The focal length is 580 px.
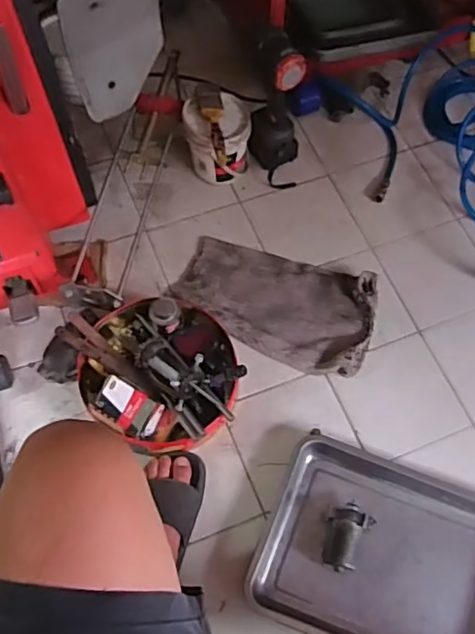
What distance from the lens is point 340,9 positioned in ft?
4.58

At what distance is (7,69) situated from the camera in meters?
0.78

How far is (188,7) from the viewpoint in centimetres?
150.7

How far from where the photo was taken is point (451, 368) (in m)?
1.01

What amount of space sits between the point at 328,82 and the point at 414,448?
79.5cm

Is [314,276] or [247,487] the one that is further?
[314,276]

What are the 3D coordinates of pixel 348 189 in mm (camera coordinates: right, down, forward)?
(228, -257, 1209)

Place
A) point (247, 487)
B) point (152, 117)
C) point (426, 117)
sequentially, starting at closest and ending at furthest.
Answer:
point (247, 487) → point (152, 117) → point (426, 117)

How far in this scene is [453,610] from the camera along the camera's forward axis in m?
0.83

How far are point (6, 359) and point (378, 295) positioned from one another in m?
0.66

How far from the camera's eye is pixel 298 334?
1.03 metres

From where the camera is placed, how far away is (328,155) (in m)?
1.24

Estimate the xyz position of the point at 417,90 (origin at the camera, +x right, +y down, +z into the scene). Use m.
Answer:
(0.403, -0.497, 1.331)

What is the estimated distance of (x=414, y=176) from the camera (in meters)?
1.23

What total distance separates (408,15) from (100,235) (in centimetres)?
79.8

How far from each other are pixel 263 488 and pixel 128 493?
51.1 cm

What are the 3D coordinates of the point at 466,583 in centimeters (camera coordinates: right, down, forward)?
(35.9, 41.6, 84.9)

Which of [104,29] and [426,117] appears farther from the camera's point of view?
[426,117]

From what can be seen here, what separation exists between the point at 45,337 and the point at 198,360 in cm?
33.0

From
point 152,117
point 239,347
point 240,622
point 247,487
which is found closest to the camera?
point 240,622

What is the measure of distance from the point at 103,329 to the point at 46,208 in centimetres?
23.3

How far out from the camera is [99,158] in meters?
1.30
